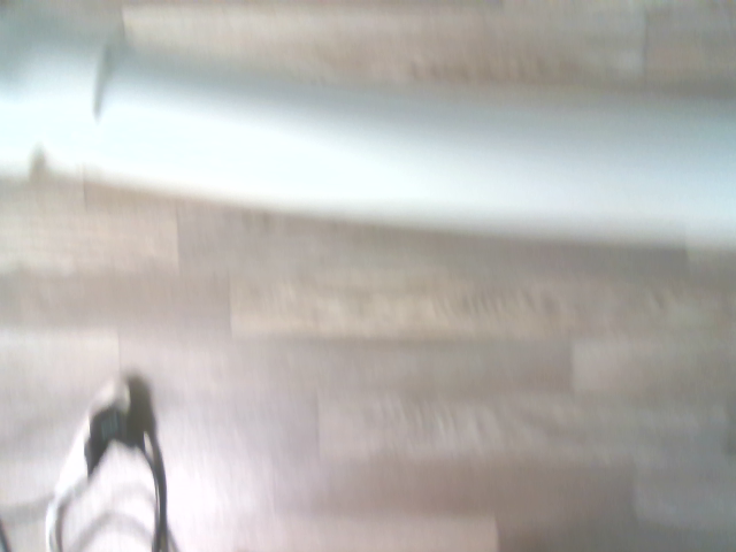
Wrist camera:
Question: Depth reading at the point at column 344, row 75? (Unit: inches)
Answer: 28.1

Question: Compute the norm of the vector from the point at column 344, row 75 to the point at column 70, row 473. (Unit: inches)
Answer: 20.4

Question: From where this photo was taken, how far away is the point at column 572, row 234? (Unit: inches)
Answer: 28.6

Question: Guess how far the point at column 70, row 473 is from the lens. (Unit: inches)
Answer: 30.1

